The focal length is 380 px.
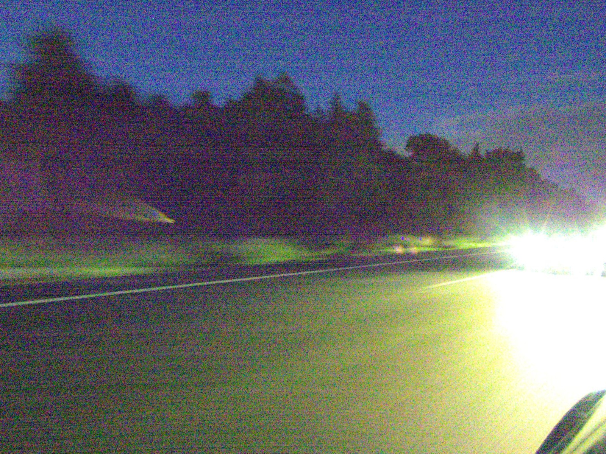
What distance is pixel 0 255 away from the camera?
9.92 metres

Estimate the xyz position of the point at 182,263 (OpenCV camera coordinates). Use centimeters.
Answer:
(-421, 122, 1292)

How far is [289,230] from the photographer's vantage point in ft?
70.0

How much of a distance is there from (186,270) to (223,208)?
8.45m

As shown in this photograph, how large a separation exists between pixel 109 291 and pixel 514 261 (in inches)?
611

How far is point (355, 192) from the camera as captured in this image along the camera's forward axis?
27.7 metres

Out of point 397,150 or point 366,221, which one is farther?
point 397,150

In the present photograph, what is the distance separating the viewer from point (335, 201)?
26.4 m

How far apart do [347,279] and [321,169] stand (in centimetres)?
1800

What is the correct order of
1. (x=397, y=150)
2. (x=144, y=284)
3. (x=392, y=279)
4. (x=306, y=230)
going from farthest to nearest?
(x=397, y=150) → (x=306, y=230) → (x=392, y=279) → (x=144, y=284)

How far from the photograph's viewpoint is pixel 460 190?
40.5 meters

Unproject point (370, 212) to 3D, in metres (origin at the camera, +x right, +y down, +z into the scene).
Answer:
(5.00, -1.02, 28.31)

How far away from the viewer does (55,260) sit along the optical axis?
1079 centimetres

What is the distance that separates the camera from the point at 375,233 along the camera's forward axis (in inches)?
1035

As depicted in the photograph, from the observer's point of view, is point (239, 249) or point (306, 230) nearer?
point (239, 249)

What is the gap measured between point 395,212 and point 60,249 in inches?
950

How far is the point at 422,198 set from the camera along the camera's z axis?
33681 mm

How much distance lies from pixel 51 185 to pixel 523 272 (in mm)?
17009

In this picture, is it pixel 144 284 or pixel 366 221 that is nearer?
pixel 144 284

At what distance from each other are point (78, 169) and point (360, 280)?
1387 cm

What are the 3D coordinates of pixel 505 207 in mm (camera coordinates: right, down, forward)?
(25228, -2425, 48640)

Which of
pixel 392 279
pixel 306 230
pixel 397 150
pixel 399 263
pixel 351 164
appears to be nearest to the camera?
pixel 392 279

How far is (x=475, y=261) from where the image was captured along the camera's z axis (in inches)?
636
